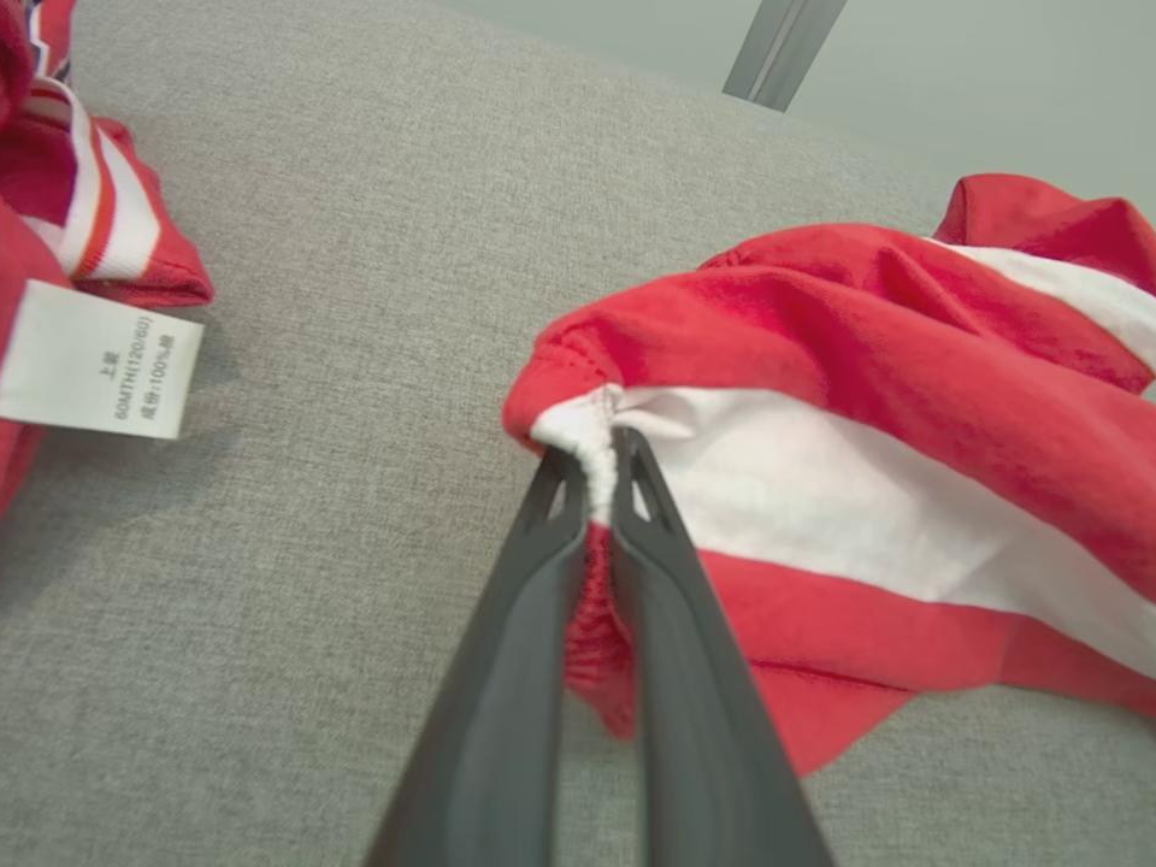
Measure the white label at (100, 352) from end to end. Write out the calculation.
Real size ≈ 2.6 cm
Endpoints: (81, 428), (114, 302)
Size in the image = √((114 - 81)² + (428 - 302)²) = 130 px
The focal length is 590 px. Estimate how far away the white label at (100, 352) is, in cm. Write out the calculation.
Depth = focal length · real size / size in the image = 590 · 2.6 / 130 = 11.8 cm
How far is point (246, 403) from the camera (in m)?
0.160
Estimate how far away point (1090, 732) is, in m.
0.173
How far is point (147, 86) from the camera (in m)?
0.225
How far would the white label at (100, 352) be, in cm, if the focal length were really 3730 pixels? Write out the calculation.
Depth = focal length · real size / size in the image = 3730 · 2.6 / 130 = 74.6 cm
